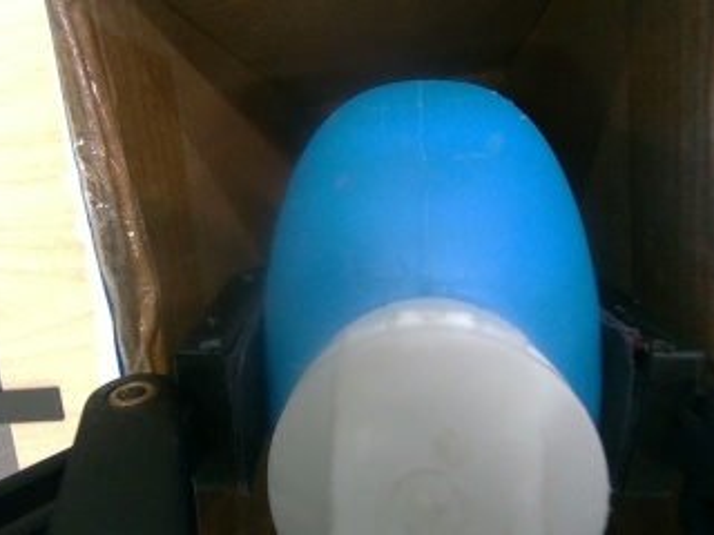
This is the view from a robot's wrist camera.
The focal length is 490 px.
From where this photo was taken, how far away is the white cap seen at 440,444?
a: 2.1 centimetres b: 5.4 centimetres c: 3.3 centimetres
b
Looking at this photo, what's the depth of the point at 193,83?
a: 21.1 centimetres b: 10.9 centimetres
b
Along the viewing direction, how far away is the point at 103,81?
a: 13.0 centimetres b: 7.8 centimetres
b
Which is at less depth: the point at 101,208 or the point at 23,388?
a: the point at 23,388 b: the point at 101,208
b
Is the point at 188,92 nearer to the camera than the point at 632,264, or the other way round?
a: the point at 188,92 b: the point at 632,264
b
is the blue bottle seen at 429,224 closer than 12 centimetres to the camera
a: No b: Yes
b
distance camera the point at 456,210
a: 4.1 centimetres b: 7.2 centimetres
b
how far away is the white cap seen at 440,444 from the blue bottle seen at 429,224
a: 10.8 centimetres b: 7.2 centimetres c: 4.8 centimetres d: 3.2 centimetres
d
